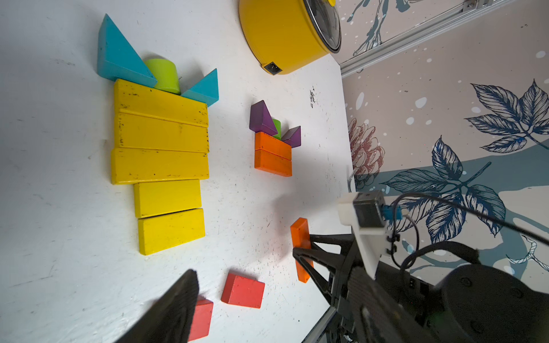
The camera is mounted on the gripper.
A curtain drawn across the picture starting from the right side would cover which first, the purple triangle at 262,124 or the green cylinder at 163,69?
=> the purple triangle
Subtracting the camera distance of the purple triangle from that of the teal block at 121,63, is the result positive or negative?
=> negative
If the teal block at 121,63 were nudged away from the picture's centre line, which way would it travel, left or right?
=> left
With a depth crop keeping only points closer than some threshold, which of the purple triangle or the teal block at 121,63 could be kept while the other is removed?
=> the teal block
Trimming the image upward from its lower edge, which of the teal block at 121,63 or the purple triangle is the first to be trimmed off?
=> the purple triangle
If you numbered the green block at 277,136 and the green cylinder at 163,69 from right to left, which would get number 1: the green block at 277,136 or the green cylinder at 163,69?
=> the green block
